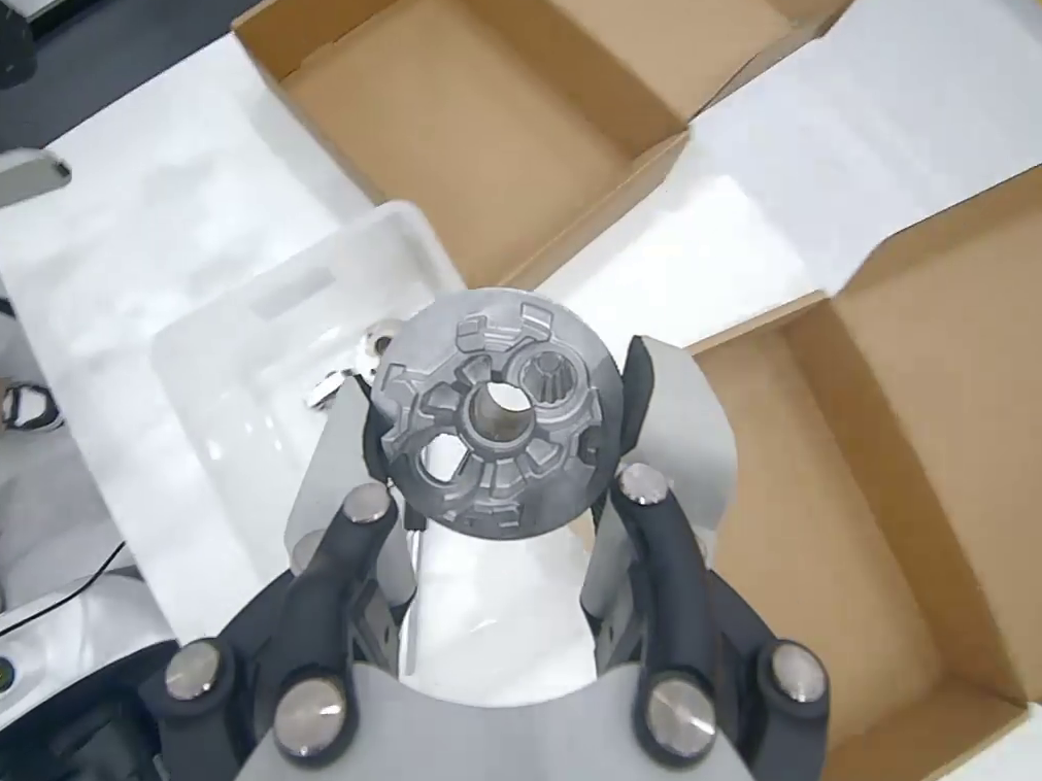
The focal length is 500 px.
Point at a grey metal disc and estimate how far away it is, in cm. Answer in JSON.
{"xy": [536, 455], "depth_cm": 11.2}
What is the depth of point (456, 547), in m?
0.37
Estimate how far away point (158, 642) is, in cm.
67.9
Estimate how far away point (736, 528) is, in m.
0.38
